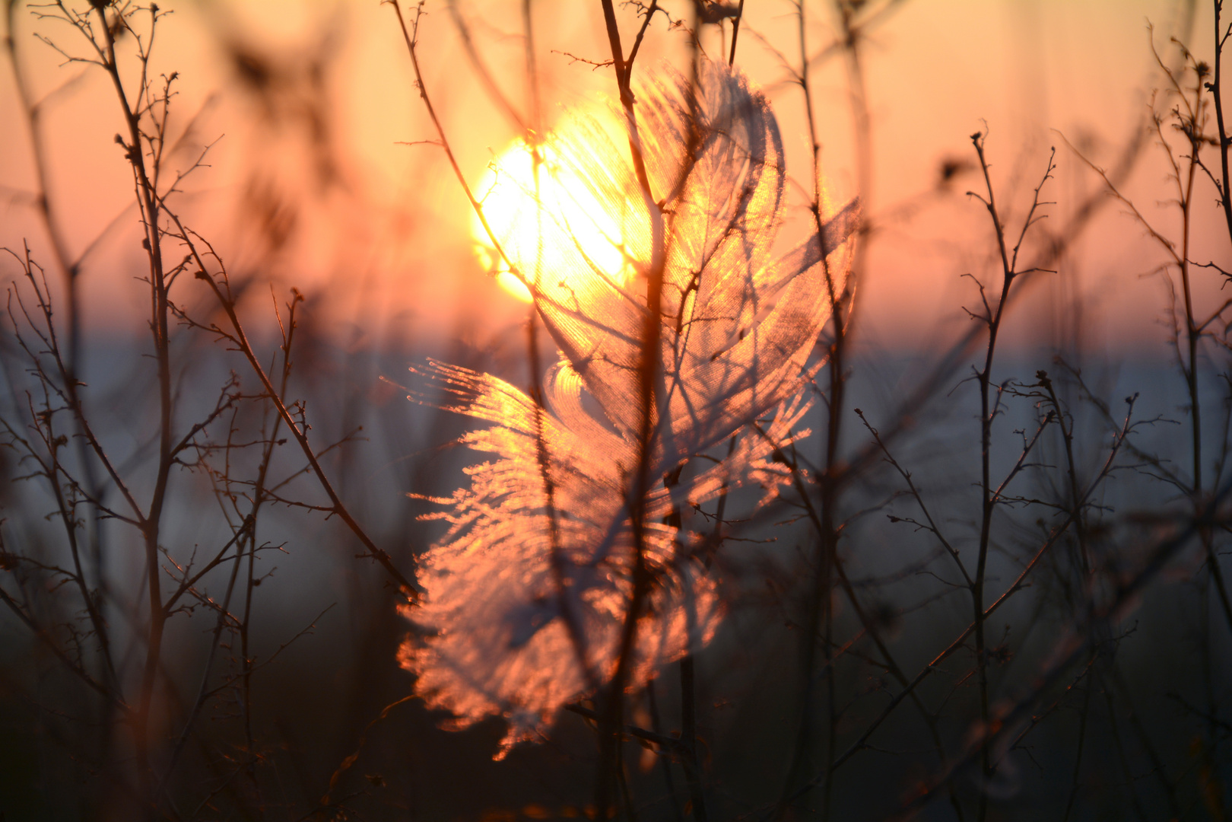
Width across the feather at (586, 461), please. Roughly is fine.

about 6cm

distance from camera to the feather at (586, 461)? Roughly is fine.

about 12cm

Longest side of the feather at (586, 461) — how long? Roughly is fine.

about 10cm

